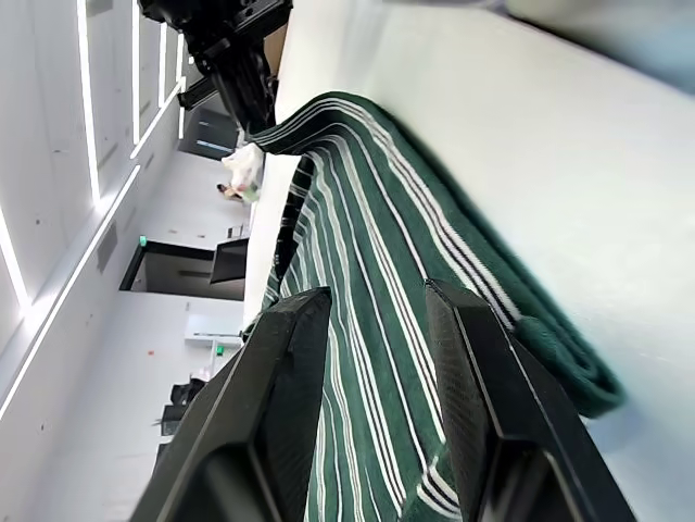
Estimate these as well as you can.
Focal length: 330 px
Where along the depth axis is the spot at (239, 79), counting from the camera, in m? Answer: Around 0.249m.
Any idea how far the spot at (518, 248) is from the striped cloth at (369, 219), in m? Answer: 0.100m or so.
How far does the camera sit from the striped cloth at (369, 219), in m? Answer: Somewhere near 0.192m.
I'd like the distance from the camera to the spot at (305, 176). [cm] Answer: It's roughly 31.0cm from the lens.
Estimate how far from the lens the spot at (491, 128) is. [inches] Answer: Close to 5.0in.
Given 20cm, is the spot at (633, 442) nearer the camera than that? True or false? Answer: True
